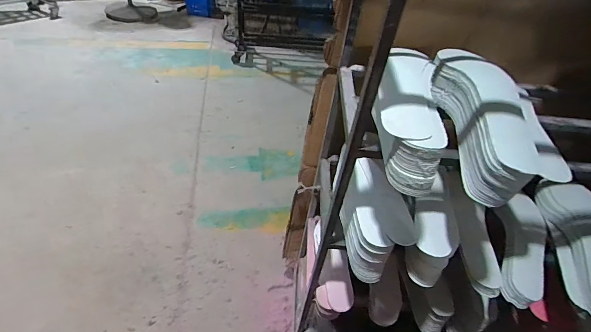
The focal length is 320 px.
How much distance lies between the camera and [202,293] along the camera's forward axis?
1.083 meters

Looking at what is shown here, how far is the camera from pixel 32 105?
1.942 meters

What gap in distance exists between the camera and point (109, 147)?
1.672m

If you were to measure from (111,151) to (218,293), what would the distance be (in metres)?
1.008

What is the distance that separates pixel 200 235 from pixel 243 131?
0.772 metres

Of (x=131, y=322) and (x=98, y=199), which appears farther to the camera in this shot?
(x=98, y=199)

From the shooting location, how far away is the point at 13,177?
1.437 m

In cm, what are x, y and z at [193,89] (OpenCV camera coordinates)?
(-71.3, -53.4, 225.7)

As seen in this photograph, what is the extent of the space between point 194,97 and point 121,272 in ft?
4.390

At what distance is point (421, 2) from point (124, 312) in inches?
45.12

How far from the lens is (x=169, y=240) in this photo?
4.028 feet

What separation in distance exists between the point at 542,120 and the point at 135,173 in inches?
61.09

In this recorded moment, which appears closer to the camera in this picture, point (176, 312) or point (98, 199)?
point (176, 312)

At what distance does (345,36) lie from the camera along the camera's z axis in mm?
523

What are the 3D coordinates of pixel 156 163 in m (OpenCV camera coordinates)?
(-0.691, -0.011, 1.606)

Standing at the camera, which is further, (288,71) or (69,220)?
(288,71)

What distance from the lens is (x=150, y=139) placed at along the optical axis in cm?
177.9

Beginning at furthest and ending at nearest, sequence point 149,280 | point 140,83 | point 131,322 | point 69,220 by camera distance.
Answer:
point 140,83, point 69,220, point 149,280, point 131,322

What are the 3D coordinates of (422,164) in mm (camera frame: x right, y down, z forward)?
(131, -1, 332)

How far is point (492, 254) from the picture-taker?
537mm

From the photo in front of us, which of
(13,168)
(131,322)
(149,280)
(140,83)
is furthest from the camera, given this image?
(140,83)

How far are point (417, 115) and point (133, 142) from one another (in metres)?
1.705

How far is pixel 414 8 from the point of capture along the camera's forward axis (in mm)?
585
